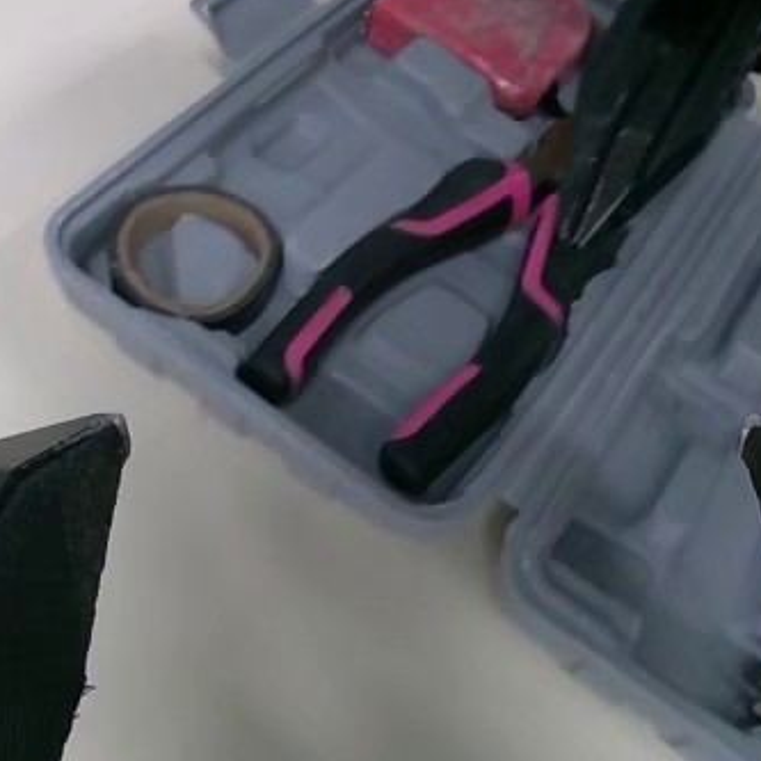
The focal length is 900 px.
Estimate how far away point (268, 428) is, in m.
0.195
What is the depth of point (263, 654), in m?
0.184
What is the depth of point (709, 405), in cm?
22.9
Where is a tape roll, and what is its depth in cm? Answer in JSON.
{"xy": [154, 215], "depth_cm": 22.9}
